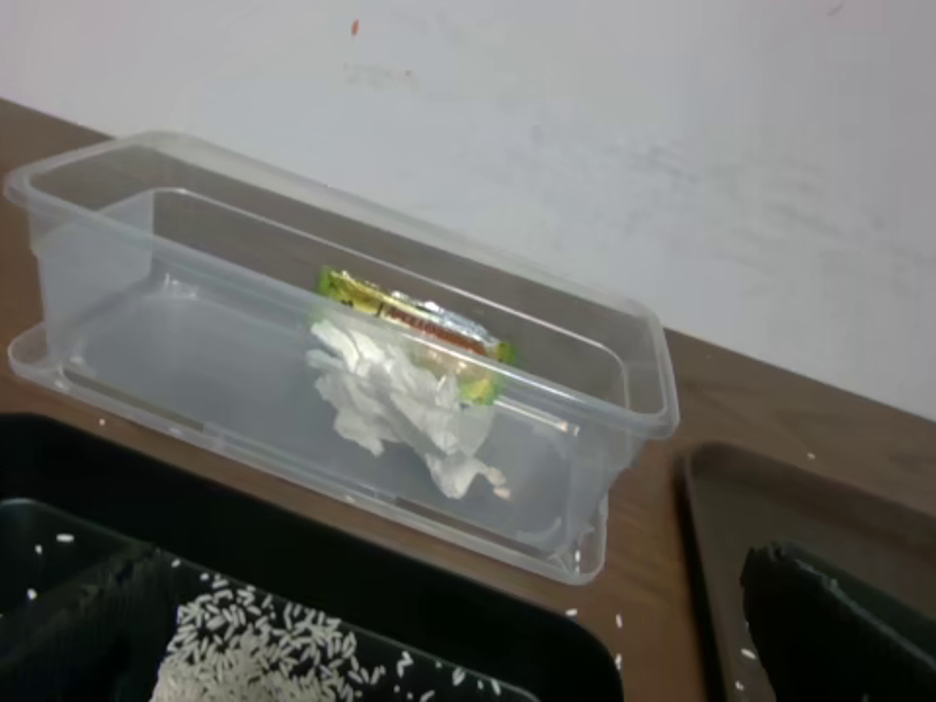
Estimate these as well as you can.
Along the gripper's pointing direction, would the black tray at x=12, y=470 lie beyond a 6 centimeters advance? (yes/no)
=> Yes.
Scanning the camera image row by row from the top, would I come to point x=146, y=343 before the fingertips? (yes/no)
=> Yes.
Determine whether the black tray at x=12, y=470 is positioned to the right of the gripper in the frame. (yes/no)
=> No.
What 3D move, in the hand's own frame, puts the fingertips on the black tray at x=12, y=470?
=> Left: 18.2 centimeters / down: 8.4 centimeters / forward: 13.8 centimeters.
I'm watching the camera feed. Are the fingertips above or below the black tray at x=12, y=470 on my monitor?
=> Below.
